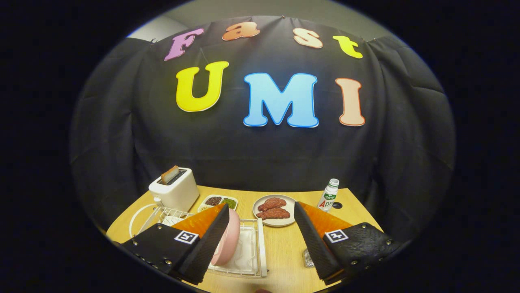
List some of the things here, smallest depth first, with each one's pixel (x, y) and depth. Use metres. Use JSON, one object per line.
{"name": "white bottle", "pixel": [326, 201], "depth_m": 0.414}
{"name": "bread slice", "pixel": [167, 176], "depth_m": 0.430}
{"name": "white toaster", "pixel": [181, 191], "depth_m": 0.438}
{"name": "brown fried meat", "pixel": [275, 213], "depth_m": 0.474}
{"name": "white plate", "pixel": [289, 207], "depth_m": 0.526}
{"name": "brown fried meat", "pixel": [273, 202], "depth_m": 0.538}
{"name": "blue letter M", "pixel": [298, 92], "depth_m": 0.545}
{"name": "yellow letter U", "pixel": [185, 100], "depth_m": 0.559}

